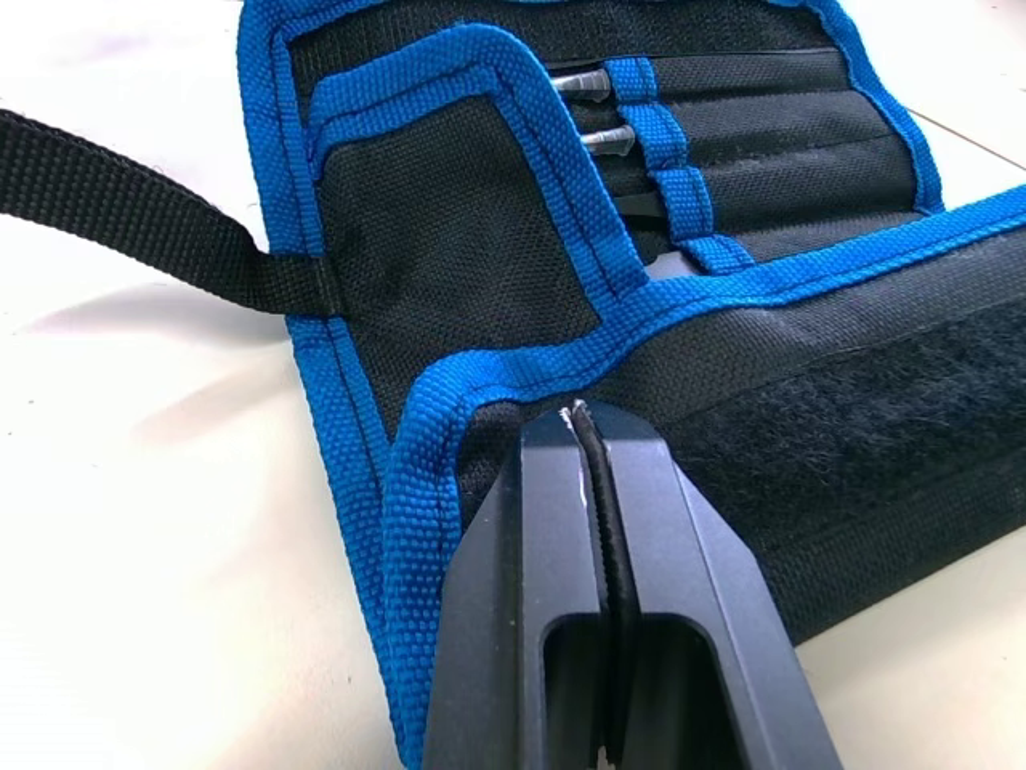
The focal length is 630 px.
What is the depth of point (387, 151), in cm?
12.5
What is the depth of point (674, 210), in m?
0.136
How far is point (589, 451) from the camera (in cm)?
8.1
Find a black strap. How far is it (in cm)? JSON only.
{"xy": [61, 183], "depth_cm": 9.9}
